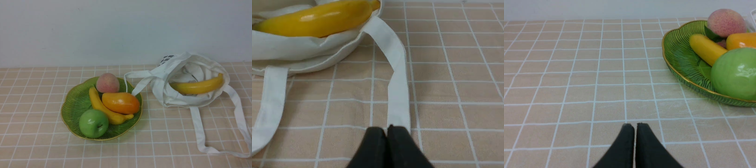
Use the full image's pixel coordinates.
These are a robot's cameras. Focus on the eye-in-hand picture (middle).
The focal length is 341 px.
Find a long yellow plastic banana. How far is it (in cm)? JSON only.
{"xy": [315, 21], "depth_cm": 40.5}
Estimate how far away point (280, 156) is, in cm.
31.7
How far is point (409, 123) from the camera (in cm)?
35.2
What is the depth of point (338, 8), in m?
0.411
